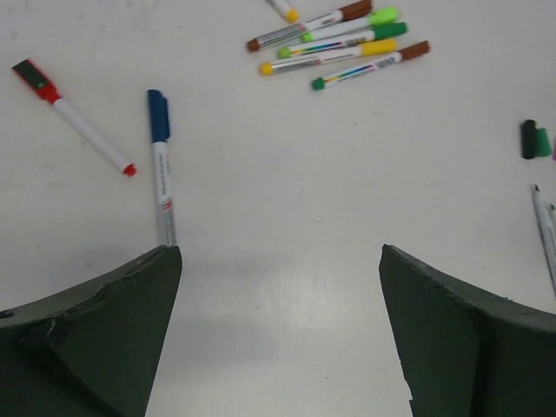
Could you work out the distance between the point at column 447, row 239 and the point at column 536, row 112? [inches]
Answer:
Roughly 8.0 inches
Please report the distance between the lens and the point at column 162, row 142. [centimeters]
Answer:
Roughly 24.8 centimeters
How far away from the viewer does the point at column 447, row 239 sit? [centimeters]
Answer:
Roughly 30.9 centimeters
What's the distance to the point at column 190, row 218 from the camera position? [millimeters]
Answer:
Roughly 249 millimeters
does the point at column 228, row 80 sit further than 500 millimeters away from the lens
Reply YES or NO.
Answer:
NO
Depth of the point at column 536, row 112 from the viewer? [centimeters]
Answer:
Roughly 37.7 centimeters
